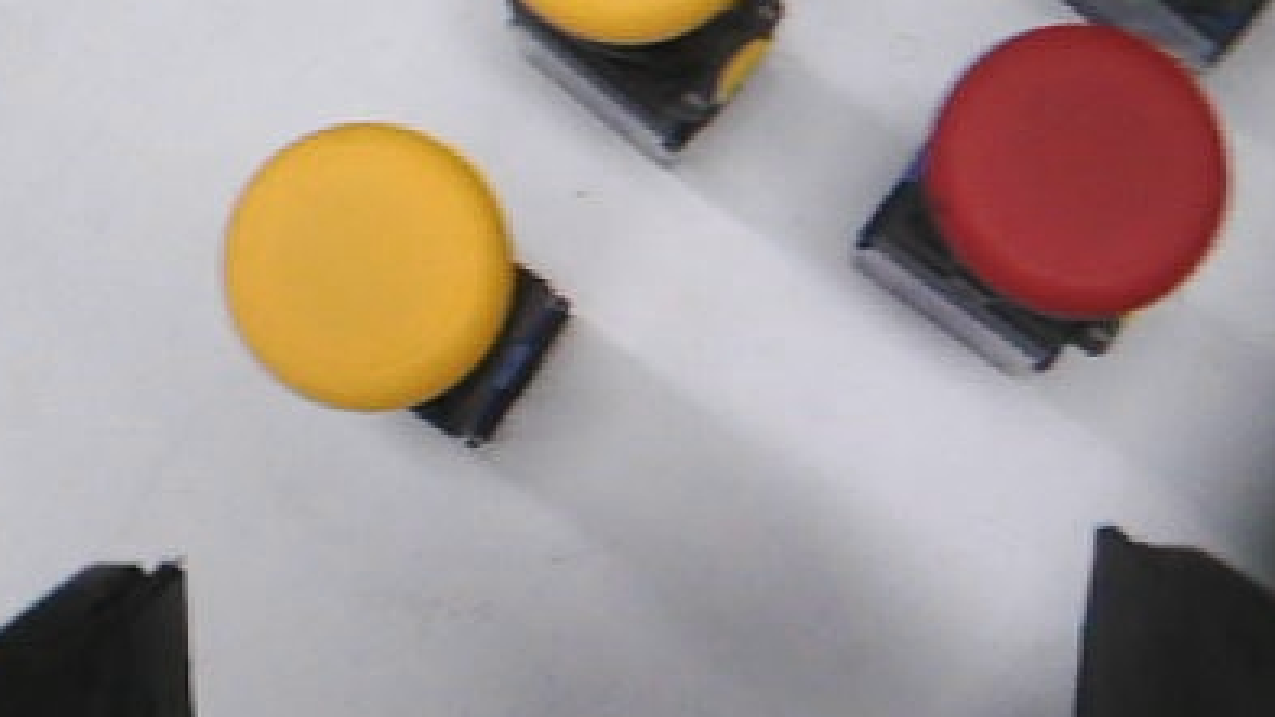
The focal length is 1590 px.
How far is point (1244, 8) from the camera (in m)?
0.256
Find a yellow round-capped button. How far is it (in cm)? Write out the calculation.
Pixel: (364, 235)
Endpoints: (267, 163), (471, 368)
Size in pixels = sqrt((471 - 267)^2 + (368 - 163)^2) = 289 px
Real size ≈ 3.8 cm
Distance = focal length * real size / size in pixels = 1590 * 3.8 / 289 = 20.9 cm
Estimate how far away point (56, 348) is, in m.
0.280
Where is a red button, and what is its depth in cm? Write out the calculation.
Pixel: (1072, 160)
Endpoints: (944, 104), (1211, 237)
Size in pixels = sqrt((1211 - 944)^2 + (237 - 104)^2) = 298 px
Real size ≈ 3.7 cm
Distance = focal length * real size / size in pixels = 1590 * 3.7 / 298 = 19.7 cm
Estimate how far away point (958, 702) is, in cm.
26.5
